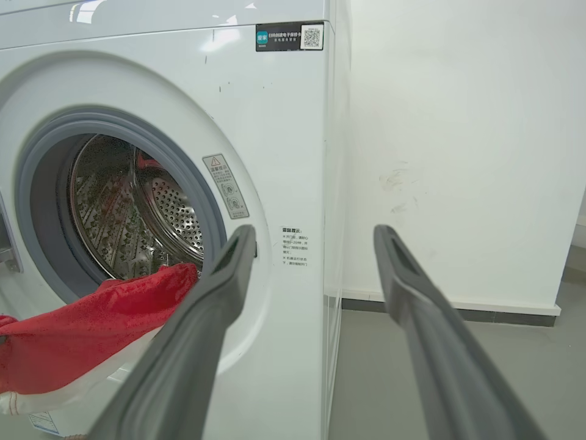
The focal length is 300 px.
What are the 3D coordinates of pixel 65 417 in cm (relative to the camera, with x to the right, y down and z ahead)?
(-43.7, 37.9, 57.8)

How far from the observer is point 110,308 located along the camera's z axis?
38.8 cm

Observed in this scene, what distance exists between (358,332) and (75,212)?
805 mm

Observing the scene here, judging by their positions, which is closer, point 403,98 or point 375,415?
point 375,415

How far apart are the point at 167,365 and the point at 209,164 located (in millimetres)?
323

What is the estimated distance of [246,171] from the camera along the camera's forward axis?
0.341 meters

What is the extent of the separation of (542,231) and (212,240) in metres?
0.950

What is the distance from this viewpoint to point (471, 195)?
33.65 inches

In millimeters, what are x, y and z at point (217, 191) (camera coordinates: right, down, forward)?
(-92, -35, 372)

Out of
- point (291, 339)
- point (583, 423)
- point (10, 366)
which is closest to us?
point (10, 366)

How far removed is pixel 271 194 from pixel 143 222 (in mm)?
638

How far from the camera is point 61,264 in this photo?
505 millimetres

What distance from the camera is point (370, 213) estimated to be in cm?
94.9

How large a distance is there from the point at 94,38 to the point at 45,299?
1.388 ft

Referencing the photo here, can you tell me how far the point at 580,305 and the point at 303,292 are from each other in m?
1.213

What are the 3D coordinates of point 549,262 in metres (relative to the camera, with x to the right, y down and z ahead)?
(0.777, 0.130, 0.854)

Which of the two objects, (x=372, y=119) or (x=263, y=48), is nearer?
(x=263, y=48)

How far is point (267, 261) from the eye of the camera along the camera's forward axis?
38.4 centimetres

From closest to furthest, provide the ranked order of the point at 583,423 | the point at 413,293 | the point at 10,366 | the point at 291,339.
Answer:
the point at 413,293, the point at 10,366, the point at 291,339, the point at 583,423

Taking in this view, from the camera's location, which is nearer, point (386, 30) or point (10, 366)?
point (10, 366)

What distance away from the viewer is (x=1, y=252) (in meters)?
0.476

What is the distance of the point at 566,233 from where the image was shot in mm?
820

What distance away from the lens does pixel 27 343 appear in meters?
0.295
